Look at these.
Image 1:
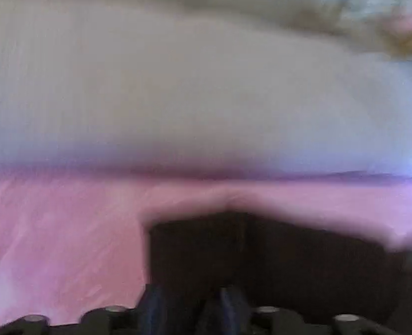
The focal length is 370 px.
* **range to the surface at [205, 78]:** 755 mm
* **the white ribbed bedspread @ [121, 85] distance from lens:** 666 mm
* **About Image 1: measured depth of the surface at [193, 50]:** 817 mm
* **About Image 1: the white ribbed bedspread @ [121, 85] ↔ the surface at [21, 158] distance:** 227 mm
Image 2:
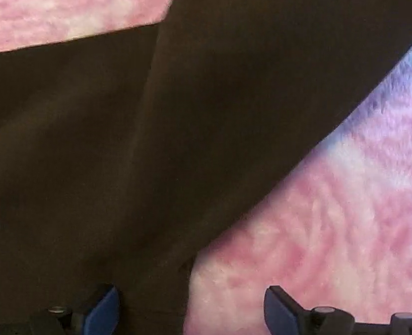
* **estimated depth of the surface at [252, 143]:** 179 mm
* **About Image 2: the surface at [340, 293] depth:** 168 mm
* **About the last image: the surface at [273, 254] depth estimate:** 173 mm
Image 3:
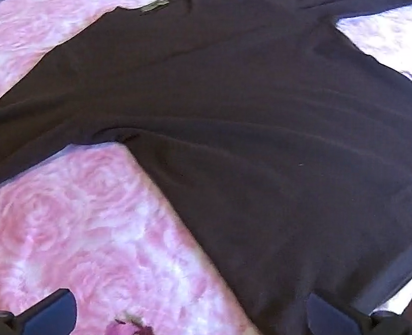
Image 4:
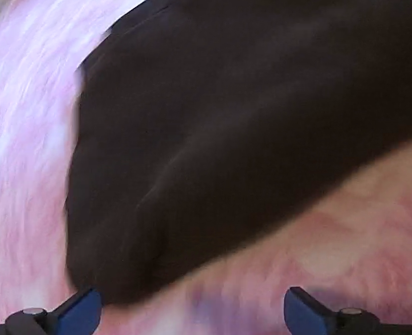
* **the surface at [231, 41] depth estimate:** 217 mm
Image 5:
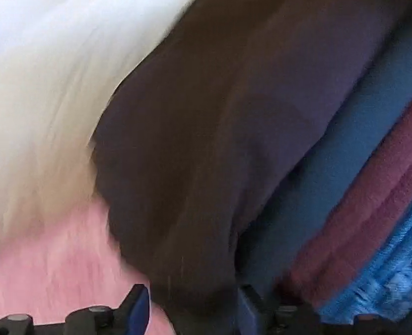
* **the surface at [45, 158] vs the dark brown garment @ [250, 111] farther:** The surface at [45, 158]
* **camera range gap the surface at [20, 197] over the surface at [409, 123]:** 389 mm
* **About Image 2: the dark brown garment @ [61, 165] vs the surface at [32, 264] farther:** The dark brown garment @ [61, 165]
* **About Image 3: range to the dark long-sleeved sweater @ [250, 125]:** 464 mm
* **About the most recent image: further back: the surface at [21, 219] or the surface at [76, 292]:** The surface at [21, 219]
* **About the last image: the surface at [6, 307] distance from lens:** 544 mm
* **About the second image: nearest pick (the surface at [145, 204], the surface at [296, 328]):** The surface at [296, 328]
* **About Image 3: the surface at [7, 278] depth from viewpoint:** 335 mm
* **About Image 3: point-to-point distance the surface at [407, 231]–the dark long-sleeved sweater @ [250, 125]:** 233 mm
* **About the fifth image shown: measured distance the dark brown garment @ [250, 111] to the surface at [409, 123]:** 87 mm
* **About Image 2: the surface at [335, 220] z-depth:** 187 mm
